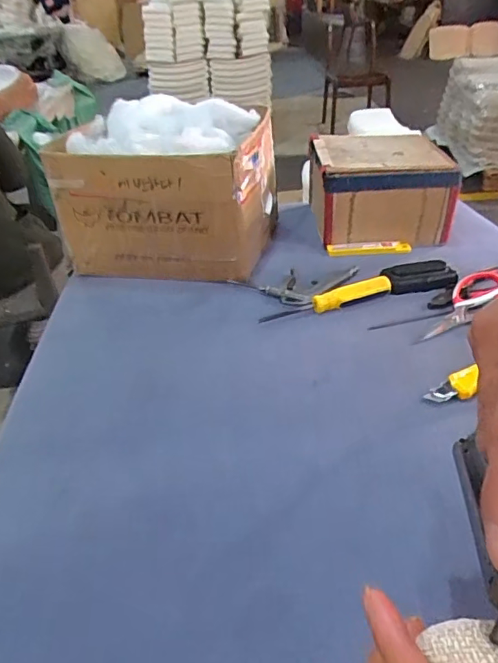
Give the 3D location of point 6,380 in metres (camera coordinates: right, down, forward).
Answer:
(-0.977, 0.196, 2.066)

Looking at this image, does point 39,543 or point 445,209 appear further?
point 445,209

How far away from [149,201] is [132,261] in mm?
115

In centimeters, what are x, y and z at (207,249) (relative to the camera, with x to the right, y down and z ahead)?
(-6.1, -12.0, 75.6)

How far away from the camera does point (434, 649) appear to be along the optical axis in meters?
0.19

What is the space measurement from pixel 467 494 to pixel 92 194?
0.63 m

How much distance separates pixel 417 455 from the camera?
477 millimetres

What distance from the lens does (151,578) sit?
426mm

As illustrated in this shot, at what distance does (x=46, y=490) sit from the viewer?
506mm

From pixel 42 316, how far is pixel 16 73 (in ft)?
4.41

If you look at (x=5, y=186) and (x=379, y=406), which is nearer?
(x=379, y=406)

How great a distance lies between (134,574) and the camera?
42.9cm

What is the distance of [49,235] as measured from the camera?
5.547ft

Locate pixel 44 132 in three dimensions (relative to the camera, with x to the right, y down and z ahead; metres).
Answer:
(-0.812, -0.794, 2.043)

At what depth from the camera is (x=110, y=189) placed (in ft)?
2.39

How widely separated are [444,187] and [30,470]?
2.285 feet

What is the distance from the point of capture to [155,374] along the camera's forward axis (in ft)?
2.06

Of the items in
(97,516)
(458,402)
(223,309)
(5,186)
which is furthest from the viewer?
(5,186)

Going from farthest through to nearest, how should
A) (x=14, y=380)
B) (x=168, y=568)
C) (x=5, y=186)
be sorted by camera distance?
1. (x=14, y=380)
2. (x=5, y=186)
3. (x=168, y=568)

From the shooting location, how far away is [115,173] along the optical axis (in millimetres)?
711

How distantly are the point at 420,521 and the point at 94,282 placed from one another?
0.61 meters

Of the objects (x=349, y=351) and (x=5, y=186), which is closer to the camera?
(x=349, y=351)

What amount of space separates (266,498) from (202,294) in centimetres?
38.0
